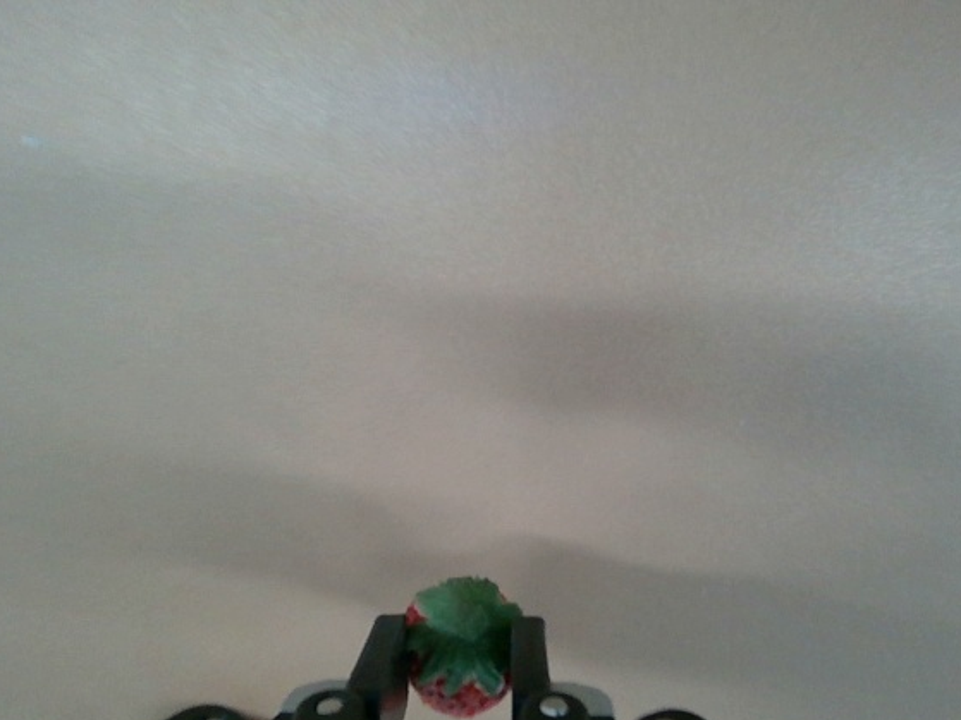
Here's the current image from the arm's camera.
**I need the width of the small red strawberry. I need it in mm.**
22 mm

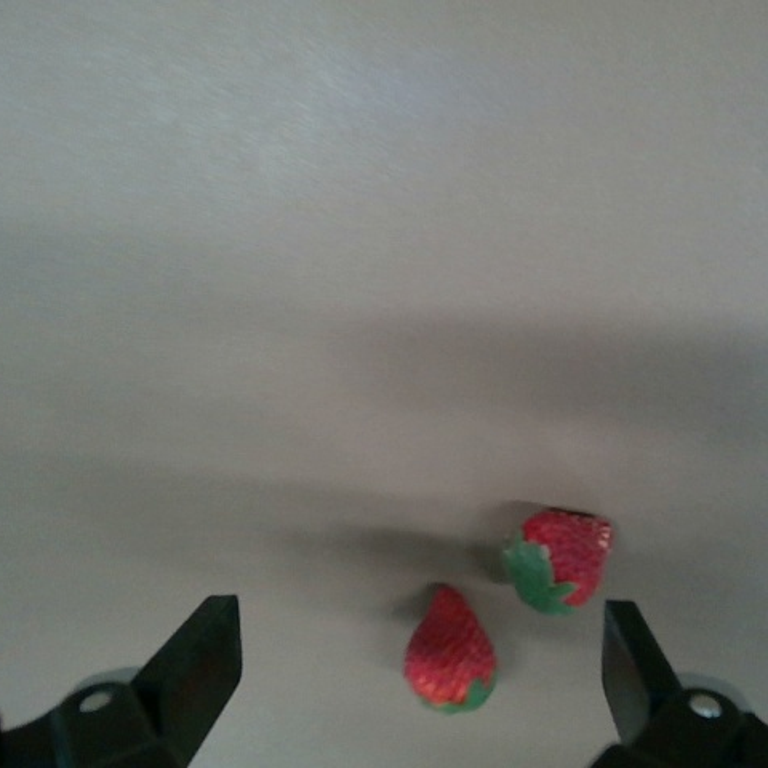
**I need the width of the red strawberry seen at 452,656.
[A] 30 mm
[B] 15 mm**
[A]

